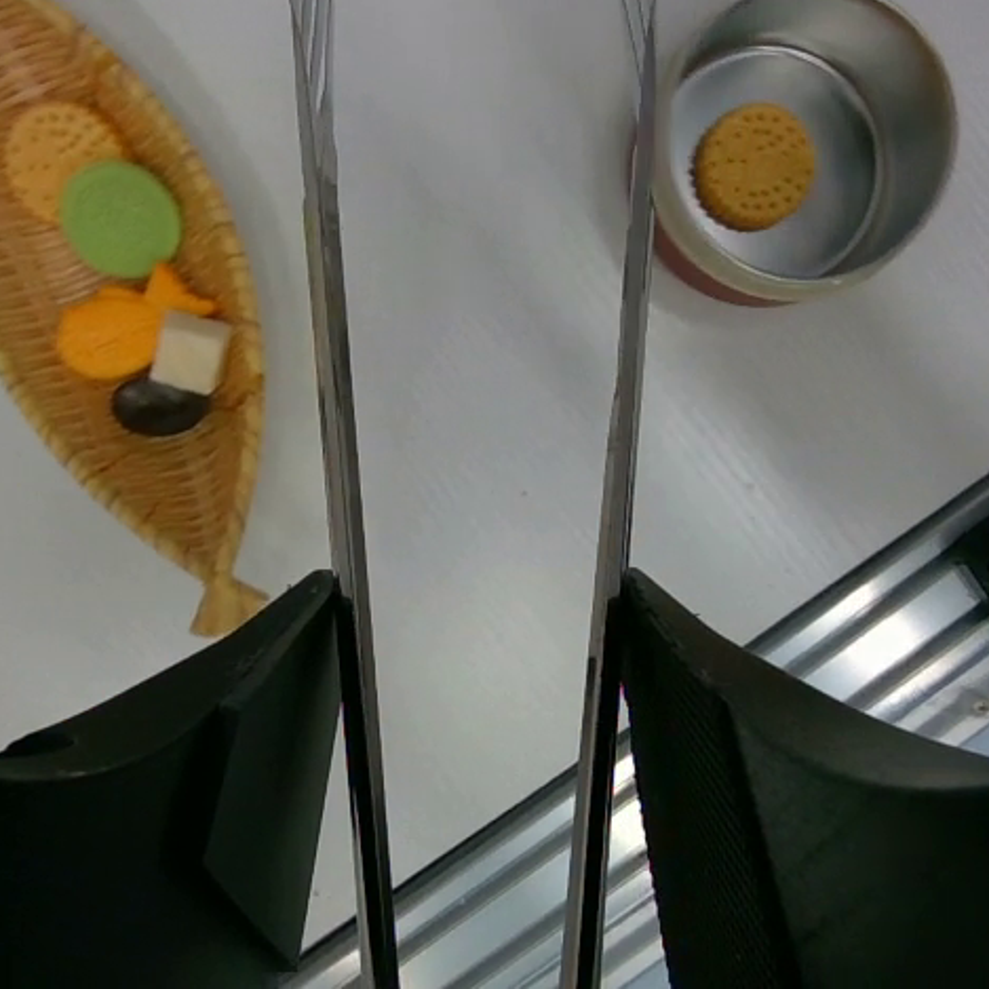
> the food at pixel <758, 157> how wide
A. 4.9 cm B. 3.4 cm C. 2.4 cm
A
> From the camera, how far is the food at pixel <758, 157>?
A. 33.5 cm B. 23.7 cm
A
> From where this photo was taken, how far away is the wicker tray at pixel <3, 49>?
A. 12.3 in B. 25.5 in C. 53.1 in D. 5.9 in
A
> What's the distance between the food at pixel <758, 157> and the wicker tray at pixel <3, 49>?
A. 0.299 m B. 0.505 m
A
